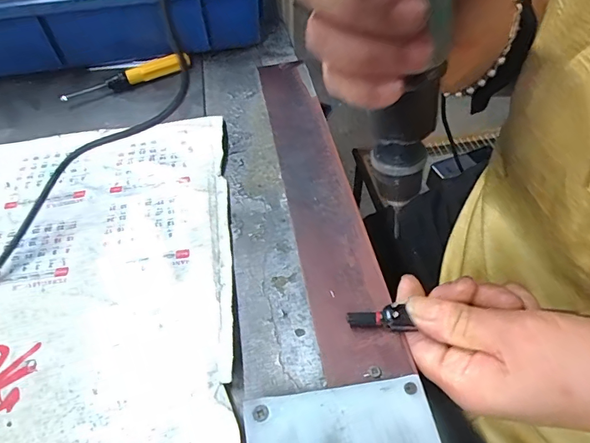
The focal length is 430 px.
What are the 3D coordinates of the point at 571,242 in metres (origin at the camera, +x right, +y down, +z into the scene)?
(0.147, 0.011, 0.229)

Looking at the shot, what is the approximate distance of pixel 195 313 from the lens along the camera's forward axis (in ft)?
0.87

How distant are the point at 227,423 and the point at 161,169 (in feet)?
0.68

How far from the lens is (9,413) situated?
9.24 inches

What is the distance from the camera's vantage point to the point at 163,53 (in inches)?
17.61

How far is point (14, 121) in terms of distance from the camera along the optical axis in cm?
40.8

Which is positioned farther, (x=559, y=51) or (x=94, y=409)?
(x=94, y=409)

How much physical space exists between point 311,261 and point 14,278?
0.20 metres

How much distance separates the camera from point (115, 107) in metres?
0.41

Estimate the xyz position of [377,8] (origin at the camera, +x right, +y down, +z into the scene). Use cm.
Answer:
(2.8, -7.3, 14.7)

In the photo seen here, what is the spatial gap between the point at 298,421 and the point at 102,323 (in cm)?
13.4

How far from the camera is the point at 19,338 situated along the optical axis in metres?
0.26

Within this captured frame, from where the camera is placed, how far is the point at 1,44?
412mm

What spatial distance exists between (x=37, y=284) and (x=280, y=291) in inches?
6.45

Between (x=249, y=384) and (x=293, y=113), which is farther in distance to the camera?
(x=293, y=113)

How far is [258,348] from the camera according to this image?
0.25 metres

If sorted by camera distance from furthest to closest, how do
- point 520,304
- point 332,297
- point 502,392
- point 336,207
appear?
point 336,207 → point 332,297 → point 520,304 → point 502,392

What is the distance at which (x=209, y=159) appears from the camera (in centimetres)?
34.6

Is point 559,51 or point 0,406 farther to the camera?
point 0,406

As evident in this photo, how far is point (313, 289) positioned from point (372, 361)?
0.06 metres

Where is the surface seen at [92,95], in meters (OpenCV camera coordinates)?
(-0.197, -0.122, 0.417)

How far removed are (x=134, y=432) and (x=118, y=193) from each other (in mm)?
180

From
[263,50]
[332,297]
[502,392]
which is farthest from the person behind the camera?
[263,50]
